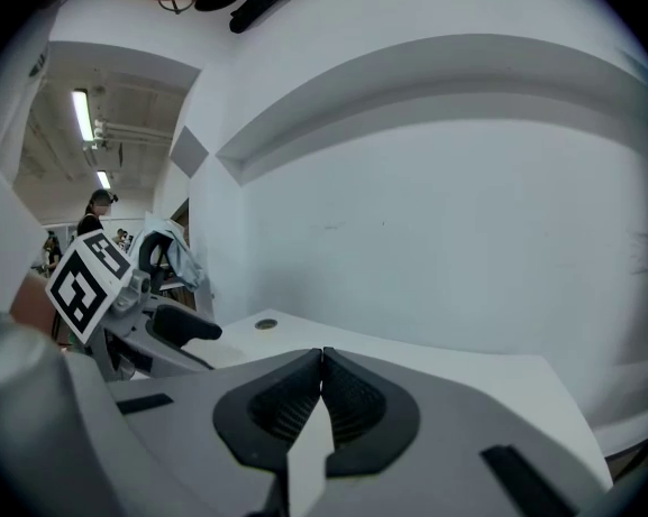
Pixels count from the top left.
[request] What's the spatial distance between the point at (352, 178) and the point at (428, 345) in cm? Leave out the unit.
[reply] 55.5
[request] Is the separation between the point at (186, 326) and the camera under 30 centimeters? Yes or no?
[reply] Yes.
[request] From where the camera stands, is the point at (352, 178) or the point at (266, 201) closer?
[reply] point at (352, 178)
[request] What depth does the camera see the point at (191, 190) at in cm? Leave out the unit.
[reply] 88.9
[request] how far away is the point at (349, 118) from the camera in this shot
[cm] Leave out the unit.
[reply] 48.5
